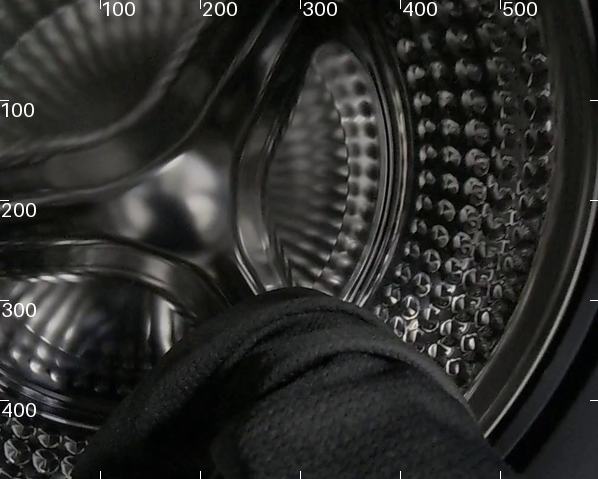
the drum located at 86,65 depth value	18.7 cm
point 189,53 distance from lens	21.3 cm
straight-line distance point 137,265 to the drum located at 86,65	16.0 cm
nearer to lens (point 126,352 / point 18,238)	point 18,238
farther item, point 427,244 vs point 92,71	point 427,244
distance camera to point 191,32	21.2 cm
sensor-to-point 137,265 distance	22.9 cm
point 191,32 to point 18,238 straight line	20.6 cm
